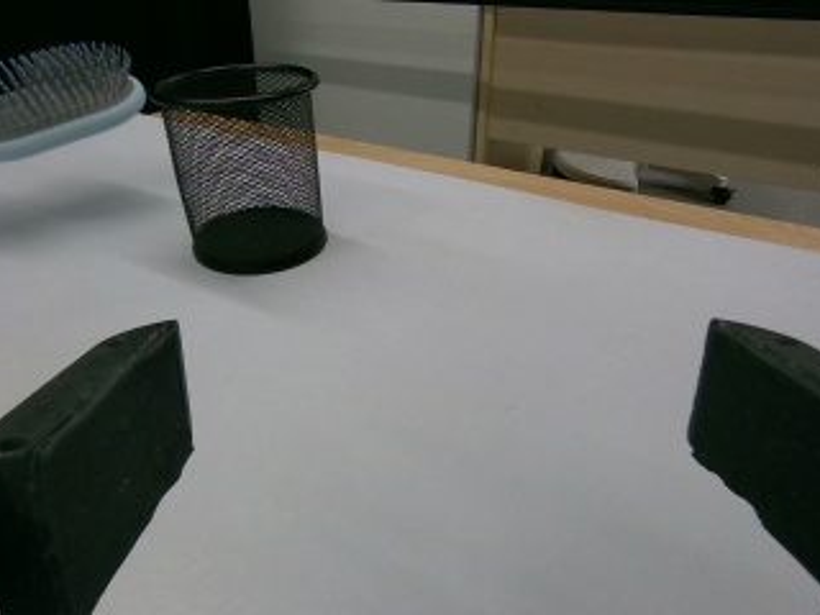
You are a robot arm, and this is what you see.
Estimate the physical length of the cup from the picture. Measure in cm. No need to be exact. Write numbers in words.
Thirteen centimetres.

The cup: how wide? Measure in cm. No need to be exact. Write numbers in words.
Eight centimetres.

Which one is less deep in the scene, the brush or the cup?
The cup.

